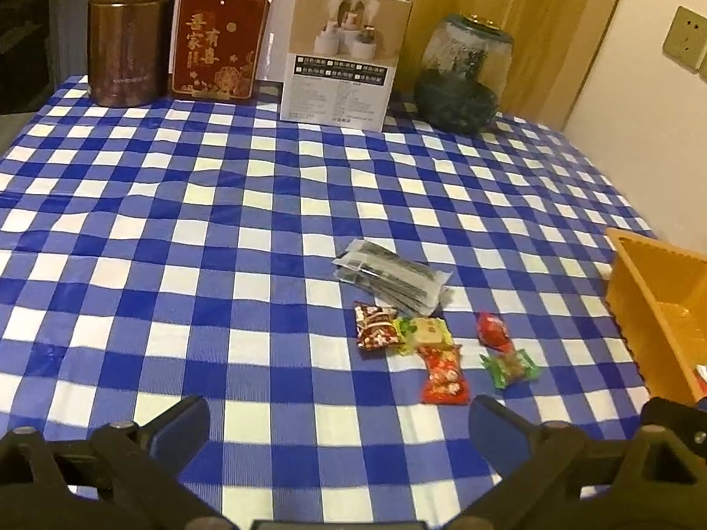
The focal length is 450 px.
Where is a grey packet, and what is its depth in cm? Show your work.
Location: (391, 276)
Endpoints: (337, 256), (442, 302)
Apparent size = √((442 − 337)² + (302 − 256)²) = 115 px
Real size ≈ 9.1 cm
Depth = focal length × real size ÷ apparent size = 450 × 9.1 ÷ 115 = 35.6 cm
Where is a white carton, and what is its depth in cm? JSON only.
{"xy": [346, 53], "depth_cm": 48.4}
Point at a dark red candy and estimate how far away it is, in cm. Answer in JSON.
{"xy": [374, 327], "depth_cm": 32.1}
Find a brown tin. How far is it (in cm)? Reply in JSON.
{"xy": [130, 32], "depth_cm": 43.6}
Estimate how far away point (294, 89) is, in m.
0.517
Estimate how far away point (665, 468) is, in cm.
7.0
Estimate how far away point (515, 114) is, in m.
0.731
